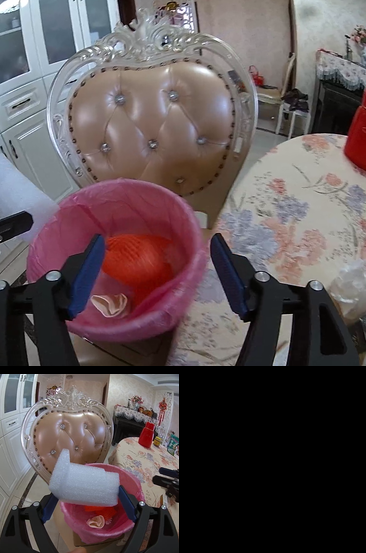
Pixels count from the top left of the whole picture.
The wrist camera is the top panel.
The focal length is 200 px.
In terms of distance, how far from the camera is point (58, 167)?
3.833ft

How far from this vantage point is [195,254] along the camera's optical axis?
7.93 inches

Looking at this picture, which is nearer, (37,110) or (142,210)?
(142,210)

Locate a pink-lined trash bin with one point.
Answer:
[188, 220]

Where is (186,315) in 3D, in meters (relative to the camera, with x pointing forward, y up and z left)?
(0.185, -0.148, -0.009)

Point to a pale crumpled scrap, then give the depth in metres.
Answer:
(111, 303), 0.275 metres

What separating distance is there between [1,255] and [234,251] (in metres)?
1.496

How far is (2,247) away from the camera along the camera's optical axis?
2.804 feet

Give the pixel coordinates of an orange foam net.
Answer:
(136, 261)

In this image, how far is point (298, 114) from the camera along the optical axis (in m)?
1.890

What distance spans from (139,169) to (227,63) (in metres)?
0.352

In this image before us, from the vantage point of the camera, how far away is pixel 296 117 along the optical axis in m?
2.041

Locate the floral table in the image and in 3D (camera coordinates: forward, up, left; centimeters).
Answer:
(314, 208), at (30.3, -4.4, -24.8)

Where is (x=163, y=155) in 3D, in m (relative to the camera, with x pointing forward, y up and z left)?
(0.474, 0.067, 0.046)

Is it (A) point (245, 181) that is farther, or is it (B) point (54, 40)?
(B) point (54, 40)

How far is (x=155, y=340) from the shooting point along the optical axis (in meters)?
0.282

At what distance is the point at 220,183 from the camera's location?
55.9cm

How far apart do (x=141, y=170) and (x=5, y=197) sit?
36.1cm

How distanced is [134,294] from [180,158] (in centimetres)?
32.5

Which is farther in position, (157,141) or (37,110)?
(37,110)

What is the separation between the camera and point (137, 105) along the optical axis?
1.366 ft
